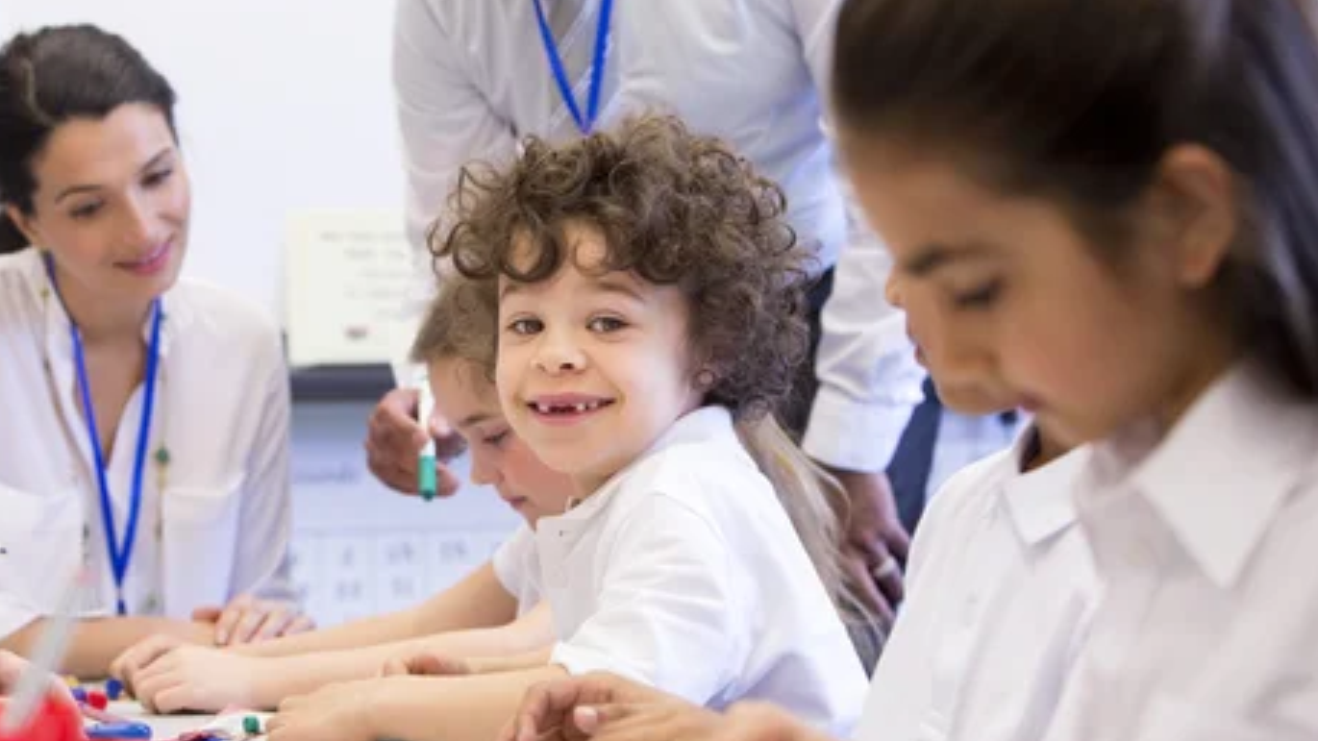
Identify the one closer to the camera: the child in white shirt at <635, 436> or the woman's blue lanyard at <99, 442>.

the child in white shirt

Identify the one closer to the camera: the surface at <1152, 180> or the surface at <211, 128>.

the surface at <1152, 180>

Identify the one closer to the camera: the surface at <359, 185> or the surface at <113, 298>.

the surface at <113, 298>

The woman's blue lanyard at <99, 442> to the child in white shirt at <635, 436>, how far in m?

about 1.01 meters

Give the 3D distance separating the surface at <1152, 180> and the surface at <113, 298>. In m, please.

about 1.67 meters

